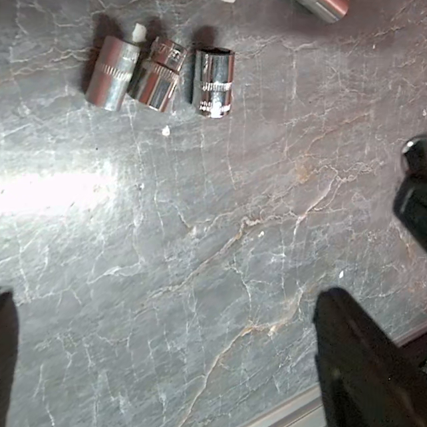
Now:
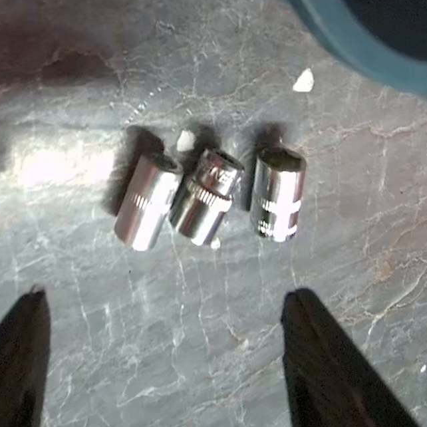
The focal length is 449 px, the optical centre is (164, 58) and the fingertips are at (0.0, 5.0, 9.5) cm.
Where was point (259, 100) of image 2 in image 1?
[195, 4]
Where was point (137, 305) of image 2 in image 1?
[103, 182]
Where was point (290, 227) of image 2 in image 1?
[225, 104]
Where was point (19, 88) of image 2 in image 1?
out of view
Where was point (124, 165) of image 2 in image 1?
[91, 48]
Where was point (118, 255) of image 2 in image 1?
[87, 132]
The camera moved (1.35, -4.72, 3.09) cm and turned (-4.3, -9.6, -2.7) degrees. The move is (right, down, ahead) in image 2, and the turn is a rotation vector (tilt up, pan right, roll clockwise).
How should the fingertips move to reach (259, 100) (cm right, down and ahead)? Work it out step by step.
Match in image 1: (195, 4)
Lens distortion: small
Corrected for the turn = (195, 4) rotated by (4.3, 9.6, 2.7) degrees = (277, -29)
Parallax in y = -29 - 100 = -129 px
Pixels from centre = -29 - 58 = -87 px
Depth = (focal length · move down - pixels from centre · move ahead) / parallax = (449 · (-4.72) - (-87) · 3.09) / (-129) = (-2119.28 - (-268.83)) / (-129) = -1850.45 / (-129) = 14.3 cm
Right of the camera = (x - centre x) · depth / focal length = (259 - 164) · 14.3 / 449 = 3.0 cm
Down from the camera = (y - centre y) · depth / focal length = (100 - 58) · 14.3 / 449 = 1.3 cm
From the fingertips = (right, down, depth) - fingertips = (3.0, 1.3, 14.3) - (0.0, 5.0, 9.5) = (3.0, -3.7, 4.8) cm
Between the fingers? no
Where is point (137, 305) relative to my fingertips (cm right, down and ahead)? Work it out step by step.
Match in image 1: (103, 182)
Lens distortion: small
Corrected for the turn = (103, 182) rotated by (4.3, 9.6, 2.7) degrees = (174, 144)
Parallax in y = 144 - 305 = -161 px
Pixels from centre = 144 - 58 = 86 px
Depth = (focal length · move down - pixels from centre · move ahead) / parallax = (449 · (-4.72) - 86 · 3.09) / (-161) = (-2119.28 - 265.74) / (-161) = -2385.02 / (-161) = 14.8 cm
Right of the camera ≈ -0.9 cm
Down from the camera ≈ 7.6 cm
From the fingertips = (right, down, depth) - fingertips = (-0.9, 7.6, 14.8) - (0.0, 5.0, 9.5) = (-0.9, 2.6, 5.3) cm
Between the fingers? no
